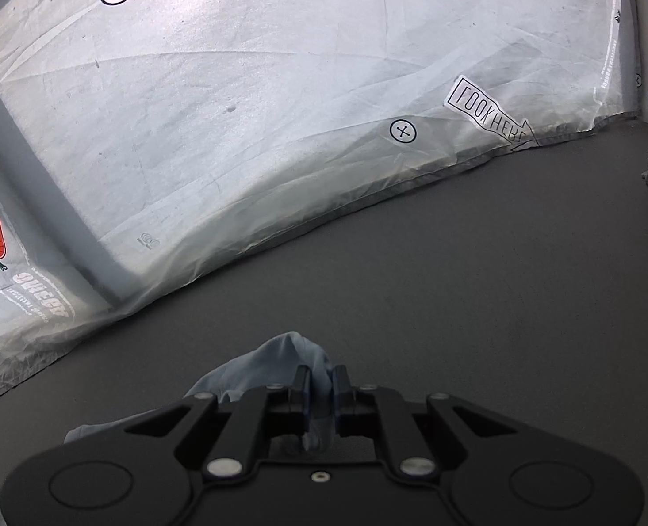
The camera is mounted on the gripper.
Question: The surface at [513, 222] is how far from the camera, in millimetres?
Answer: Approx. 263 millimetres

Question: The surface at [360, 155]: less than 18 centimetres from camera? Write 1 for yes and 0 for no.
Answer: 0

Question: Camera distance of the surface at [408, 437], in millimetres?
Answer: Approx. 64 millimetres

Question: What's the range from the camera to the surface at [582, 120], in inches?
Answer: Approx. 13.2 inches

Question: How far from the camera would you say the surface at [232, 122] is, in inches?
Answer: Approx. 9.9 inches

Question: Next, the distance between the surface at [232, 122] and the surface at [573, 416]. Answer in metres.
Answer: Approx. 0.326 metres

